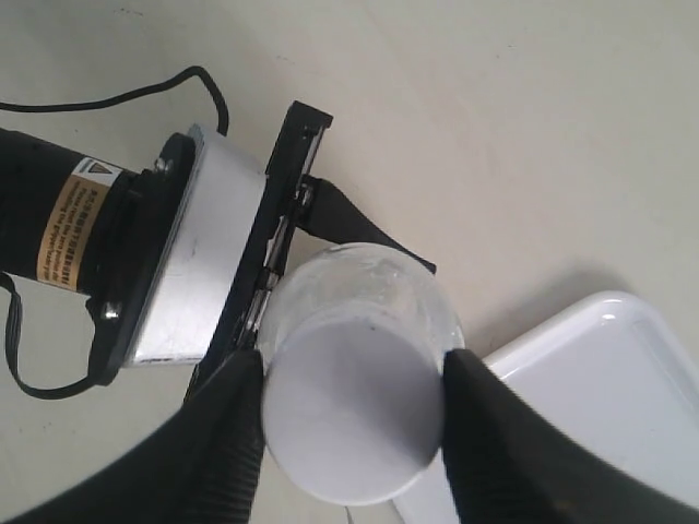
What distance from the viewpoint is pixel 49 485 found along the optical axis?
33.1cm

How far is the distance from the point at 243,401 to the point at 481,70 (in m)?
0.33

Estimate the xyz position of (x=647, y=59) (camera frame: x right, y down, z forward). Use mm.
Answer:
(202, -122, 367)

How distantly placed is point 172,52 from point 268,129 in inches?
3.54

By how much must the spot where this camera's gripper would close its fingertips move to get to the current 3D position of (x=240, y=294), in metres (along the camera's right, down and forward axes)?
(-0.039, -0.014, 0.069)

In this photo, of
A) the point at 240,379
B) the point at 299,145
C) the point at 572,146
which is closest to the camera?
the point at 240,379

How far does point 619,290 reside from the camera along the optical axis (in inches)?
13.19

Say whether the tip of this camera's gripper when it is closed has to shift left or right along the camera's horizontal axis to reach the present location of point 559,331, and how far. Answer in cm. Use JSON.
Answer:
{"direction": "right", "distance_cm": 12.8}

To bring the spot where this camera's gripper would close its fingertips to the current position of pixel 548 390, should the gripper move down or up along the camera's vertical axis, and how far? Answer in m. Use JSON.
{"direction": "down", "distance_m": 0.058}

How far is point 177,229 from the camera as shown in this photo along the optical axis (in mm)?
151

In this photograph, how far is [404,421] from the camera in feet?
0.33

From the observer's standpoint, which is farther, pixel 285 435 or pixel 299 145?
pixel 299 145

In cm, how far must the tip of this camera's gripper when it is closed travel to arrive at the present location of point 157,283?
6.6

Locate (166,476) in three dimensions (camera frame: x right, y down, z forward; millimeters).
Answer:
(-24, 31, 71)

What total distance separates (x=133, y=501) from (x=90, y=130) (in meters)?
0.36

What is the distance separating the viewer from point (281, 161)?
0.762 feet

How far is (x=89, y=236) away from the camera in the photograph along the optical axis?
20.2 centimetres

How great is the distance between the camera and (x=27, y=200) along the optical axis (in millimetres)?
197

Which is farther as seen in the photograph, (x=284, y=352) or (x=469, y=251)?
(x=469, y=251)

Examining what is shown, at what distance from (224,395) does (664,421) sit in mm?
320

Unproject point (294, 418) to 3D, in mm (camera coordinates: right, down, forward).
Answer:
(-10, 33, 101)

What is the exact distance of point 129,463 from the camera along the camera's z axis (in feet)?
0.24

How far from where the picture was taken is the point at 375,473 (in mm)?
101

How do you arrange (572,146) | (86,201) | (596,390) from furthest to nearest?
(572,146)
(596,390)
(86,201)

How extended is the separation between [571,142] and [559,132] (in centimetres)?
1.0

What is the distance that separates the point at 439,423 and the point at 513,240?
0.27 metres

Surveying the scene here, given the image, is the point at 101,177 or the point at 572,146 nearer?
the point at 101,177
